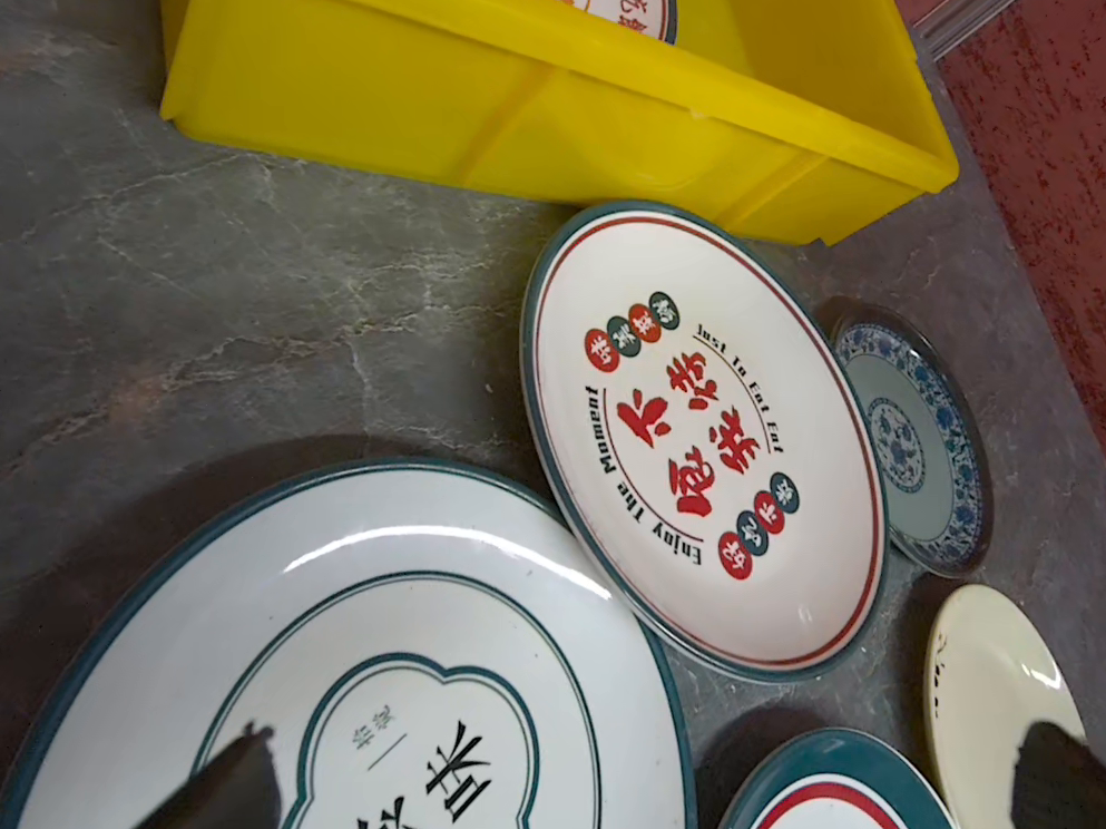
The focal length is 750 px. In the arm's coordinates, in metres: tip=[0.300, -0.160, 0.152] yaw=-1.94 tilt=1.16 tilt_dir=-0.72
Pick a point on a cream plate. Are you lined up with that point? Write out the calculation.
Cream plate: pixel (383, 613)
Going straight down, the gripper lands at: (281, 821)
Gap right in the image ≈ 0.014 m
Gap up in the image ≈ 0.048 m
Image right, in the arm's axes = (cos(yaw), sin(yaw)) = (cos(-1.94), sin(-1.94)) = (-0.361, -0.933)
Image up, in the arm's axes = (-sin(yaw), cos(yaw)) = (0.933, -0.361)
Move = gap right × image right + gap up × image up = 0.014 × (-0.361, -0.933) + 0.048 × (0.933, -0.361) = (0.040, -0.030) m
New position = tip + move = (0.300, -0.160) + (0.040, -0.030) = (0.340, -0.190) m
Length of the move = √(0.040² + (-0.030)²) = 0.050 m
Lined up (within 0.02 m)? 0.050 ≥ 0.02, so no
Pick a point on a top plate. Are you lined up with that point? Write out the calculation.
Top plate: pixel (703, 446)
Going straight down, the gripper lands at: (281, 821)
Gap right in the image ≈ 0.142 m
Gap up in the image ≈ 0.134 m
Image right, in the arm's axes = (cos(yaw), sin(yaw)) = (cos(-1.94), sin(-1.94)) = (-0.361, -0.933)
Image up, in the arm's axes = (-sin(yaw), cos(yaw)) = (0.933, -0.361)
Move = gap right × image right + gap up × image up = 0.142 × (-0.361, -0.933) + 0.134 × (0.933, -0.361) = (0.074, -0.181) m
New position = tip + move = (0.300, -0.160) + (0.074, -0.181) = (0.374, -0.341) m
Length of the move = √(0.074² + (-0.181)²) = 0.196 m
Lined up (within 0.02 m)? 0.196 ≥ 0.02, so no
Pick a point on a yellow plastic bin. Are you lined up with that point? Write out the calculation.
Yellow plastic bin: pixel (354, 51)
Going straight down, the gripper lands at: (281, 821)
Gap right in the image ≈ -0.043 m (as if seen from straight overhead; perspective puts the point's pixel right of the landing spot)
Gap up in the image ≈ 0.174 m
Image right, in the arm's axes = (cos(yaw), sin(yaw)) = (cos(-1.94), sin(-1.94)) = (-0.361, -0.933)
Image up, in the arm's axes = (-sin(yaw), cos(yaw)) = (0.933, -0.361)
Move = gap right × image right + gap up × image up = -0.043 × (-0.361, -0.933) + 0.174 × (0.933, -0.361) = (0.178, -0.023) m
New position = tip + move = (0.300, -0.160) + (0.178, -0.023) = (0.478, -0.183) m
Length of the move = √(0.178² + (-0.023)²) = 0.179 m
Lined up (within 0.02 m)? 0.179 ≥ 0.02, so no
